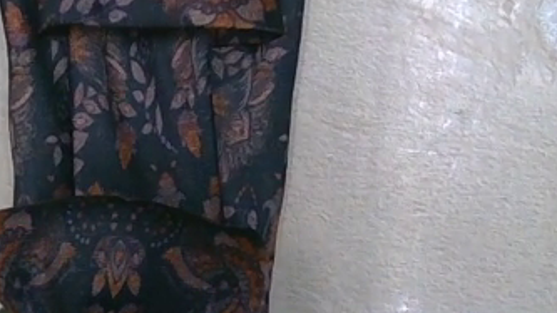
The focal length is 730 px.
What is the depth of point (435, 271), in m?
0.155
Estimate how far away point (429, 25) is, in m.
0.150
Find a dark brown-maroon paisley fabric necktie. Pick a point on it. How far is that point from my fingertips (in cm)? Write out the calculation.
Where the fingertips would meet: at (139, 306), depth: about 14.8 cm
Dark brown-maroon paisley fabric necktie: at (153, 37), depth: about 14.1 cm
Forward = object depth - fingertip depth = 14.1 - 14.8 = -0.7 cm
Right of the fingertips: about 0.3 cm
Down from the fingertips: about -5.3 cm
Total distance = sqrt(forward^2 + right^2 + down^2) = sqrt((-0.7)^2 + 0.3^2 + (-5.3)^2) = 5.4 cm
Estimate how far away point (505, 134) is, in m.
0.152
